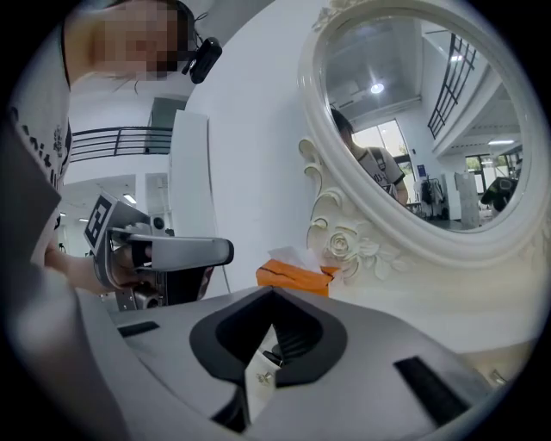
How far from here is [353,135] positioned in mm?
201

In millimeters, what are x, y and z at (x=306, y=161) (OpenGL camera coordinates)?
(70, 133, -280)

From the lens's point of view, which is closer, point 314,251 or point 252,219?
point 314,251

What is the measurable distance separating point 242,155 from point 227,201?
248mm

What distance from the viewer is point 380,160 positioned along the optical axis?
178mm

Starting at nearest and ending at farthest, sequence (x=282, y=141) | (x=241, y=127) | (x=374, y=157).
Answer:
(x=374, y=157) → (x=282, y=141) → (x=241, y=127)

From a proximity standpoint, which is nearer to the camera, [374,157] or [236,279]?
[374,157]

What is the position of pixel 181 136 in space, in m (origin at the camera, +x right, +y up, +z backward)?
(-0.656, 0.577, -0.694)

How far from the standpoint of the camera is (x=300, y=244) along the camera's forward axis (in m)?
0.342

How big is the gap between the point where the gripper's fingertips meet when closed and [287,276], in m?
0.128

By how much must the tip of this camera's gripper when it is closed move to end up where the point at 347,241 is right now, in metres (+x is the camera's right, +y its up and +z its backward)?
(0.134, 0.014, -0.105)

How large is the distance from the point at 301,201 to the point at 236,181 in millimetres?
362

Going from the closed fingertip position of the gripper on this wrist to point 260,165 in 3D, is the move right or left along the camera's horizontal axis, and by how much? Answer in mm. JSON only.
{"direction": "left", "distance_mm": 47}

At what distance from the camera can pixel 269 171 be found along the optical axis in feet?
1.319

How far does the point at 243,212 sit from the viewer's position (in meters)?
0.548

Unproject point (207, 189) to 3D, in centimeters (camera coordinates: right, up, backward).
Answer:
(-45.4, 20.4, -80.0)

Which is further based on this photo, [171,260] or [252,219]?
[252,219]

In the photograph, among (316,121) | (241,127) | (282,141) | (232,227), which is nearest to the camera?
(316,121)

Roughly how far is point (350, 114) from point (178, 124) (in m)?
1.080

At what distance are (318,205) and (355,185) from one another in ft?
0.275

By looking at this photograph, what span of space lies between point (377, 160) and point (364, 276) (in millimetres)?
208

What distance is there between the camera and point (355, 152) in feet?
0.645

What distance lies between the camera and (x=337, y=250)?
22.6cm

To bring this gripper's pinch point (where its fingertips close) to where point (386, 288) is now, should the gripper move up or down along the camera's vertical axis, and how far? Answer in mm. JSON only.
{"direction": "down", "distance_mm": 74}

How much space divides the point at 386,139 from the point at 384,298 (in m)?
0.293

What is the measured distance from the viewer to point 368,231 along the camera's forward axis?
0.189 m

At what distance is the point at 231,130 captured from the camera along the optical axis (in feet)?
1.836
